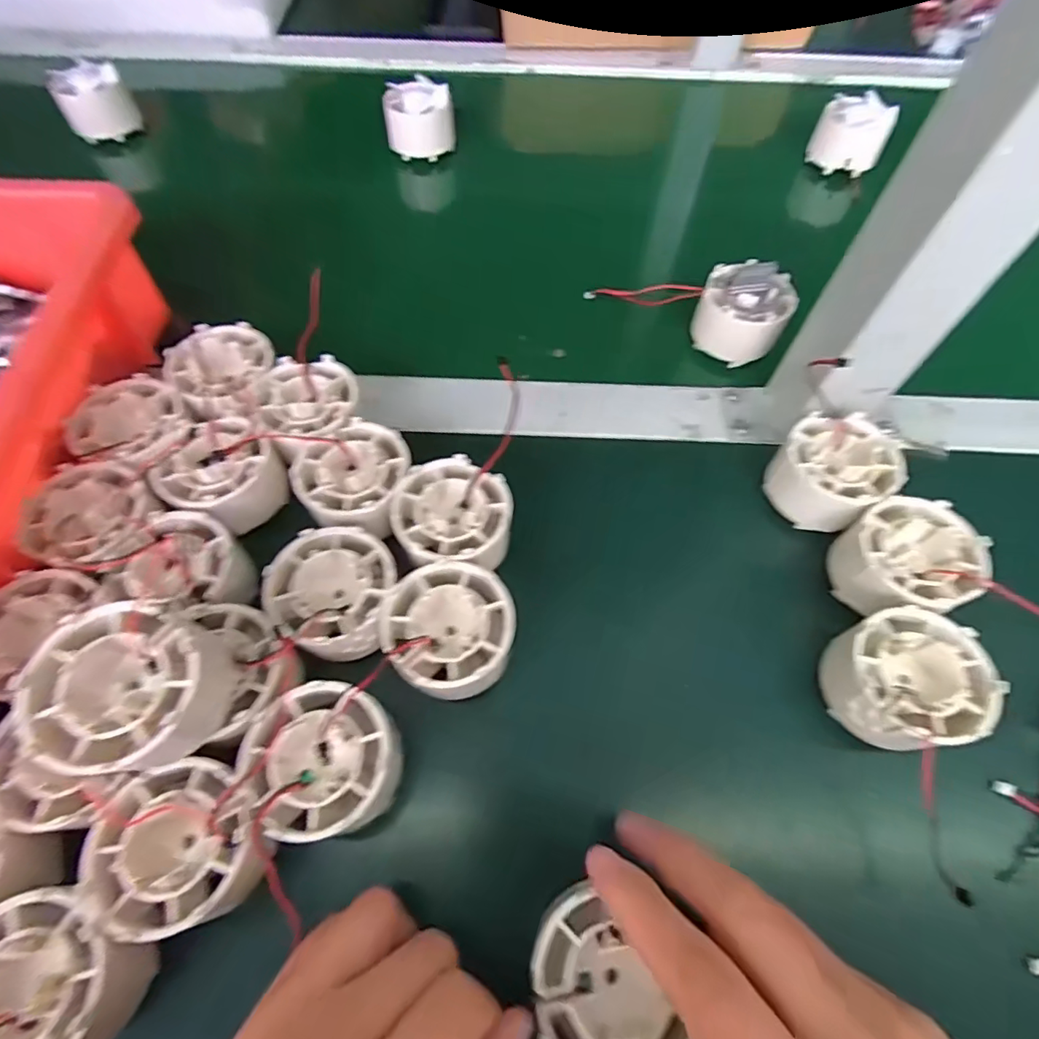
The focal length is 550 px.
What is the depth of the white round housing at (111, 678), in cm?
18.5
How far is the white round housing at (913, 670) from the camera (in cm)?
22.7
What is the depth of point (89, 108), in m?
0.414
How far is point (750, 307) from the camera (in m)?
0.318
